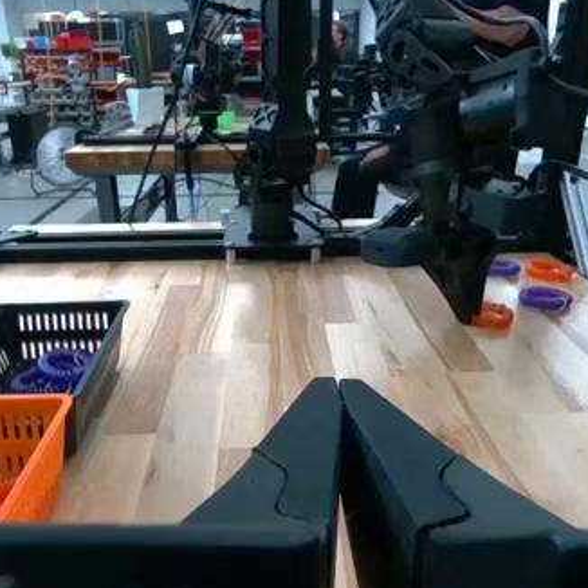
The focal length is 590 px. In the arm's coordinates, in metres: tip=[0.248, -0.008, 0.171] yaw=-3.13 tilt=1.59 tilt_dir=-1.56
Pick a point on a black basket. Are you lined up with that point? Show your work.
Black basket: at (22, 330)
Going straight down, the gripper lands: below the picture
Gap right in the picture ≈ -0.241 m
Gap up in the picture ≈ 0.356 m
Picture right, in the arm's axes = (cos(yaw), sin(yaw)) = (cos(-3.13), sin(-3.13)) = (-1.000, -0.012)
Picture up, in the arm's axes = (-sin(yaw), cos(yaw)) = (0.012, -1.000)
Move = gap right × picture right + gap up × picture up = -0.241 × (-1.000, -0.012) + 0.356 × (0.012, -1.000) = (0.245, -0.353) m
New position = tip + move = (0.248, -0.008) + (0.245, -0.353) = (0.493, -0.361) m
Length of the move = √(0.245² + (-0.353)²) = 0.430 m
Lined up (within 0.02 m)? 0.430 ≥ 0.02, so no
